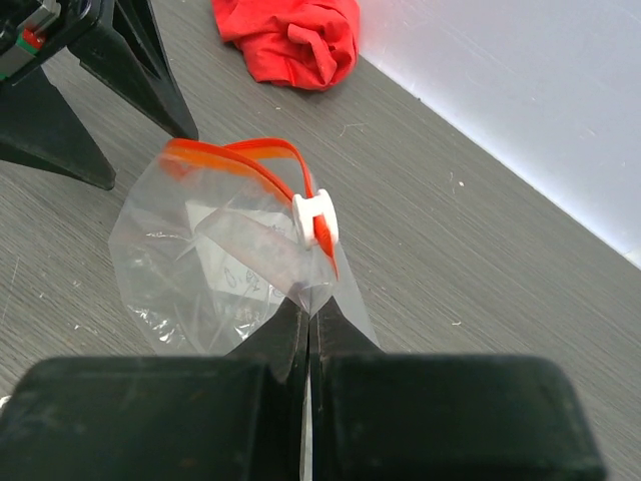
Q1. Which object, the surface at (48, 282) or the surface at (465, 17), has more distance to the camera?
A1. The surface at (465, 17)

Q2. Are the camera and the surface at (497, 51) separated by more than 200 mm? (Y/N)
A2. Y

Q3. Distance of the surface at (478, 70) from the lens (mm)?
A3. ~560 mm

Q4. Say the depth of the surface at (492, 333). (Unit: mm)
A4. ~420 mm

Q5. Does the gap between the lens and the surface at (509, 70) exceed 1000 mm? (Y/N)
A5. N

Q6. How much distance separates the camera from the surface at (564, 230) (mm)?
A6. ~568 mm

